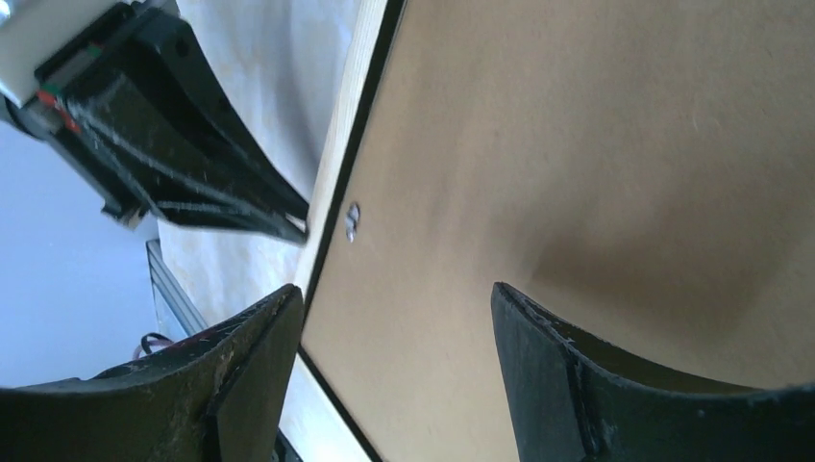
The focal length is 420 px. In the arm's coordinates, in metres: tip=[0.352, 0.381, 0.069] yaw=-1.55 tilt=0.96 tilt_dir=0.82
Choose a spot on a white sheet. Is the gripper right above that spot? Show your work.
White sheet: pixel (276, 42)
Spot straight below the gripper: (465, 265)
Gap right in the picture ≈ -0.151 m
Gap up in the picture ≈ 0.104 m
Picture right, in the arm's axes = (cos(yaw), sin(yaw)) = (cos(-1.55), sin(-1.55)) = (0.021, -1.000)
Picture up, in the arm's axes = (-sin(yaw), cos(yaw)) = (1.000, 0.021)
Move = gap right × picture right + gap up × picture up = -0.151 × (0.021, -1.000) + 0.104 × (1.000, 0.021) = (0.101, 0.153) m
Goal = tip + move = (0.352, 0.381) + (0.101, 0.153) = (0.453, 0.534) m
Distance to move = √(0.101² + 0.153²) = 0.183 m
Lined up (within 0.02 m)? 0.183 ≥ 0.02, so no
